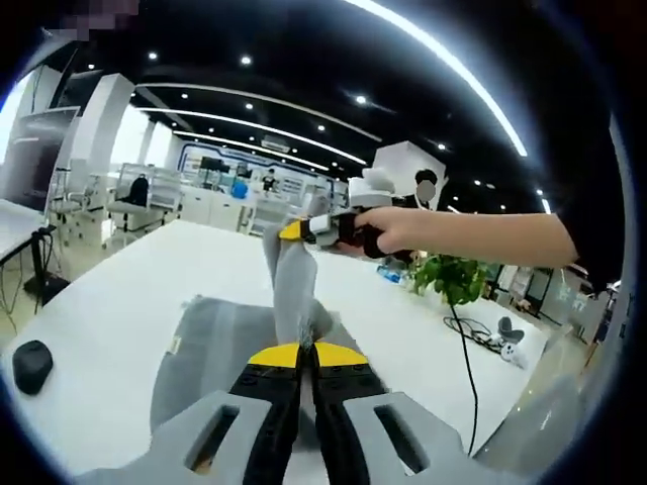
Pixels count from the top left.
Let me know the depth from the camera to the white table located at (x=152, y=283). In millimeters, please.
385 mm
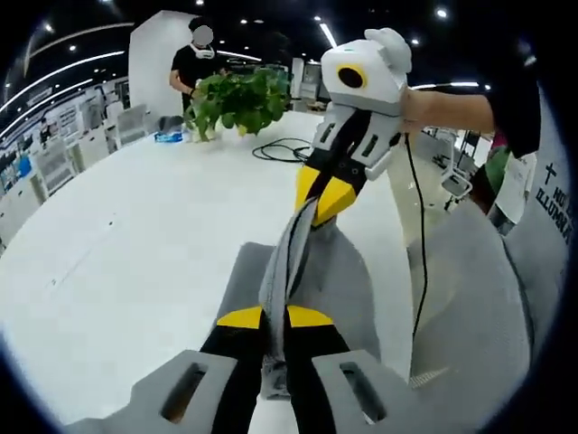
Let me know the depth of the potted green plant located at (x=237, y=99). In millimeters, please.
518 mm
